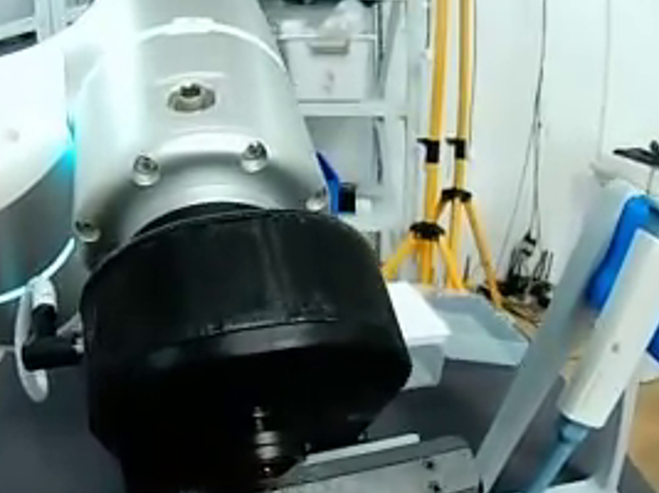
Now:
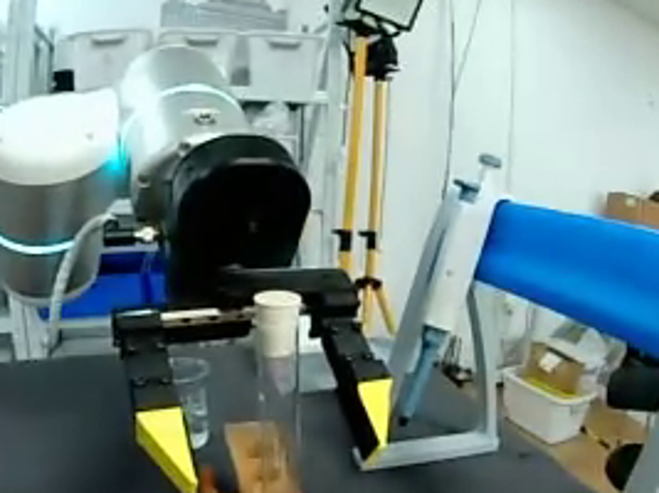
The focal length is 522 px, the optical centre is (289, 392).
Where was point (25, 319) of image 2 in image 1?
hidden
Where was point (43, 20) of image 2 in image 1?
out of view
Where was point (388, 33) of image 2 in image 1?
out of view
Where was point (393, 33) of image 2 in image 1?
out of view
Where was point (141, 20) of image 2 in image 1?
out of view
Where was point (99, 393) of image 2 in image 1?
hidden
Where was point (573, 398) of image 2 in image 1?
out of view
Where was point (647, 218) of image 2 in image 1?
out of view
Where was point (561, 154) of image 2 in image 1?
out of view
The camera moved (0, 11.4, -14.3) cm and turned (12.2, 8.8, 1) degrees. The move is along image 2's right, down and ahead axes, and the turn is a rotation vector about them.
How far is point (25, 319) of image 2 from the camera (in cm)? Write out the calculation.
Same point in image 1: hidden, so can't triangulate
Depth by eye ≈ 178.4 cm
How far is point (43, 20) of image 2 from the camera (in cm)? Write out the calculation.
Same point in image 1: out of view, so can't triangulate
Depth by eye ≈ 172.8 cm
